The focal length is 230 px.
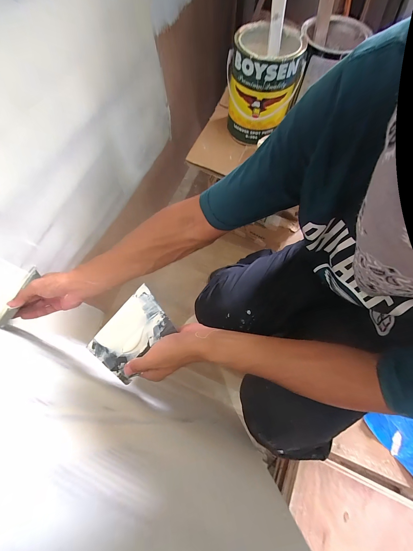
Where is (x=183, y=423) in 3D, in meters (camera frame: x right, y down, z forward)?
(-0.033, 0.215, 0.329)

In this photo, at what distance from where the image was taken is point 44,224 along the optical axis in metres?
0.507

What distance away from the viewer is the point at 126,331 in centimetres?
35.6

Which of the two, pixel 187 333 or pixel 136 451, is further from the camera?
pixel 187 333

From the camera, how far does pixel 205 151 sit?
0.655m

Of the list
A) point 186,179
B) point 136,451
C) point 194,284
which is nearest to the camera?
point 136,451

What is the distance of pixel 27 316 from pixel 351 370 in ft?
1.809

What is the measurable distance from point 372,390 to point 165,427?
254 mm

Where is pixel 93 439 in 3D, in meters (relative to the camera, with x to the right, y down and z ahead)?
(-0.093, 0.134, 0.186)

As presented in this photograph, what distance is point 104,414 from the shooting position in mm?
242

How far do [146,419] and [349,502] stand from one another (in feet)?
1.926

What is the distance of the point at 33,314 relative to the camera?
1.458ft

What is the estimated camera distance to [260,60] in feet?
1.579

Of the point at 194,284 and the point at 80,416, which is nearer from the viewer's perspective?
the point at 80,416

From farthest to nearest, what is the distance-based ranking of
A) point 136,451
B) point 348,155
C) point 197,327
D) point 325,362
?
point 197,327
point 325,362
point 348,155
point 136,451

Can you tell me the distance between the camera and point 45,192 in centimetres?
51.5

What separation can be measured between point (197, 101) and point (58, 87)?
0.851 metres

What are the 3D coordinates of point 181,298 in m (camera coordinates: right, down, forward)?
(-0.099, 0.090, 0.903)

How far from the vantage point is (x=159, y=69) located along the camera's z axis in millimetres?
734

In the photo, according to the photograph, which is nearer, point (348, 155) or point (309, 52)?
point (348, 155)

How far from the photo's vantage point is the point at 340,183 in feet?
0.791

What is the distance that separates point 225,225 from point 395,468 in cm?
88.6

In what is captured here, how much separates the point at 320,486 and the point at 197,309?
20.91 inches
